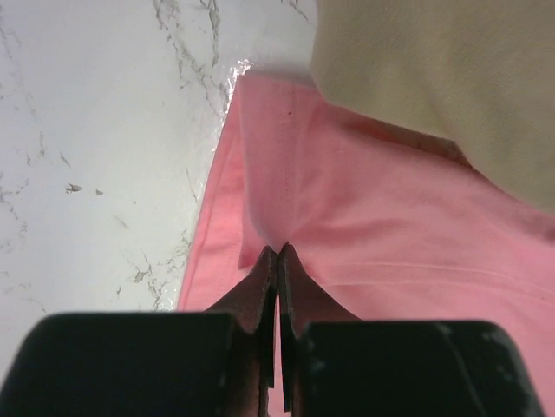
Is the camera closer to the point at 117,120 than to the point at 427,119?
no
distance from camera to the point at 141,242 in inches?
8.2
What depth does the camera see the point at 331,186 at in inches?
6.9
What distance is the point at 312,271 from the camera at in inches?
7.8
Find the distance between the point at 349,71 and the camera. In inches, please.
4.2
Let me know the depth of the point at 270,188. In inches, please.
7.0
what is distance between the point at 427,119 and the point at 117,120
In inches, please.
5.8
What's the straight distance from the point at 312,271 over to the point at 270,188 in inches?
2.2
